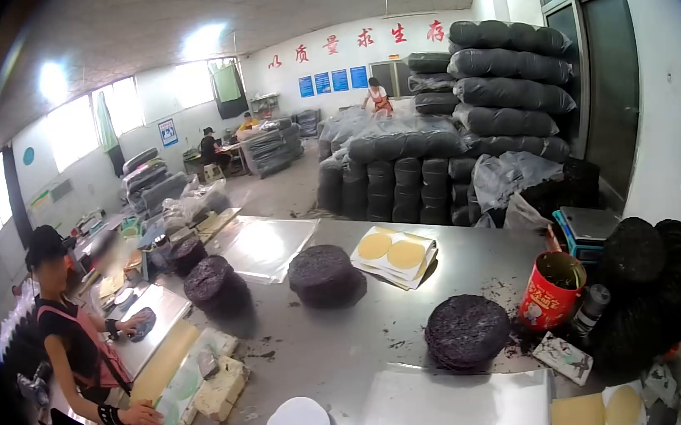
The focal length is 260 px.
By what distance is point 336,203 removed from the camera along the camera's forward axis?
212.3 cm

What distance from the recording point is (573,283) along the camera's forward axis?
19.00 inches

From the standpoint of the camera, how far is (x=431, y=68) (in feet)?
6.51

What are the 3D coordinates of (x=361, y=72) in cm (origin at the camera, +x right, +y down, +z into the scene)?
(45.3, -351.5, 566.2)

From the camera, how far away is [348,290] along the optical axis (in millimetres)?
765

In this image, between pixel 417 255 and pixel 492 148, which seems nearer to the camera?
pixel 417 255

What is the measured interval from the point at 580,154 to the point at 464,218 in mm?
973

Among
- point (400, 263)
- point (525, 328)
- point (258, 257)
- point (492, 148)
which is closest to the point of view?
point (525, 328)

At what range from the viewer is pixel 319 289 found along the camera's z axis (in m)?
0.74

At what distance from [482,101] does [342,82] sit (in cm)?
593.8

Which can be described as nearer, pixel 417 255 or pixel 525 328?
pixel 525 328

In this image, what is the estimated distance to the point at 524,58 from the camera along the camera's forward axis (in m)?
1.03

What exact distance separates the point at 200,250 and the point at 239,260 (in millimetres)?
230

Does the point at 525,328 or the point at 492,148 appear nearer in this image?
the point at 525,328

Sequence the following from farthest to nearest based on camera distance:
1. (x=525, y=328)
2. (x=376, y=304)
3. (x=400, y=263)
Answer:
1. (x=400, y=263)
2. (x=376, y=304)
3. (x=525, y=328)

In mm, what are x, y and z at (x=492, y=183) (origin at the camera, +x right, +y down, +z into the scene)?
(864, -180, 1272)

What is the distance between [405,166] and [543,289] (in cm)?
139.5

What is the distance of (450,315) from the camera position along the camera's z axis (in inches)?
22.22

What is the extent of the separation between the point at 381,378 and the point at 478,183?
4.056 ft

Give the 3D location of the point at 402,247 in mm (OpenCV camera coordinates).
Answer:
(229, 128, 914)

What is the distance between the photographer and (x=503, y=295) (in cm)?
66.2

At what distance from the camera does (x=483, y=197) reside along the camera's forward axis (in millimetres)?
1295

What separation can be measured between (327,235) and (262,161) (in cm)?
351.6
